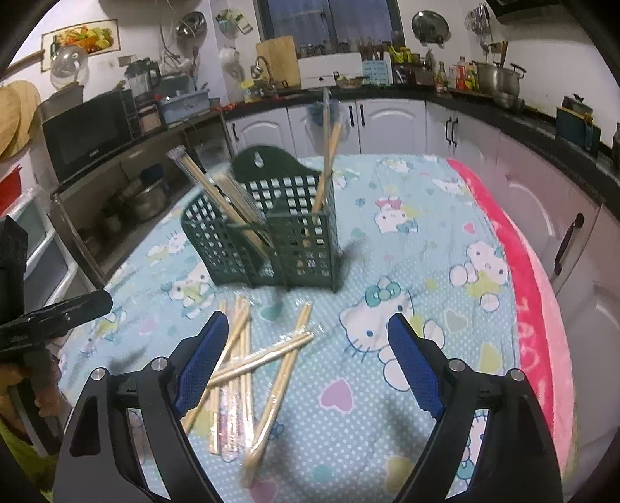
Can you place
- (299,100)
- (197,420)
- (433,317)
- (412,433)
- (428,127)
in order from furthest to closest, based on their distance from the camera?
(299,100)
(428,127)
(433,317)
(197,420)
(412,433)

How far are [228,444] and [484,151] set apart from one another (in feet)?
2.821

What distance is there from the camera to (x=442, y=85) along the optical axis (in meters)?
1.159

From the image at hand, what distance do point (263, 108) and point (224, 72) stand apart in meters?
0.612

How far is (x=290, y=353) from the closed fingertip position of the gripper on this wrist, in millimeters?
113

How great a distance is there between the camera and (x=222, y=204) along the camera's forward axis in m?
0.240

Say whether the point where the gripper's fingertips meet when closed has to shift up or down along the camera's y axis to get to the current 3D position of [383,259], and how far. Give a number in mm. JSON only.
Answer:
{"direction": "up", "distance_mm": 30}

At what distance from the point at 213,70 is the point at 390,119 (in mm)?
1346

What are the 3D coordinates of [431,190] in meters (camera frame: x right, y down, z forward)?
(0.248, -0.129, 0.422)

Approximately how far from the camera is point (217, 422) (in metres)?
0.169

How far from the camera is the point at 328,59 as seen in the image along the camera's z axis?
4.486 ft

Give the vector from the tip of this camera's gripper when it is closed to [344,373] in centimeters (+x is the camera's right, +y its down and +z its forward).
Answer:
(3.2, 7.4, 7.0)

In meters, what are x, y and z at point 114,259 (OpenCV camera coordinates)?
(-0.779, 0.021, 0.725)

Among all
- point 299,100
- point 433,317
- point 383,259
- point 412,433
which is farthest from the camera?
point 299,100

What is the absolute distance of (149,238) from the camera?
0.476 metres

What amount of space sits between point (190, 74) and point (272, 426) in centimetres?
195.7

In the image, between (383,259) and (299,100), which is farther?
(299,100)

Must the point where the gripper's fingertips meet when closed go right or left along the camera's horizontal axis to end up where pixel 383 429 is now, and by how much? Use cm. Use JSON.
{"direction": "right", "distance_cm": 6.1}

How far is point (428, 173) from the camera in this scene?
48.4 centimetres

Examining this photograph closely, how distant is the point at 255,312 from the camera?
0.271m

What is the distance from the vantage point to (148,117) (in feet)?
2.555

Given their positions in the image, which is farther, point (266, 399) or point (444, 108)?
point (444, 108)

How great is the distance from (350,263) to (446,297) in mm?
131

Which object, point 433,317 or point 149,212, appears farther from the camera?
point 149,212

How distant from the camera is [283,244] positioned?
0.252 metres

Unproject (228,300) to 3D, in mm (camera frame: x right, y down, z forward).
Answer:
(-102, 60, 292)

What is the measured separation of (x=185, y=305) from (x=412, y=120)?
1.396 metres
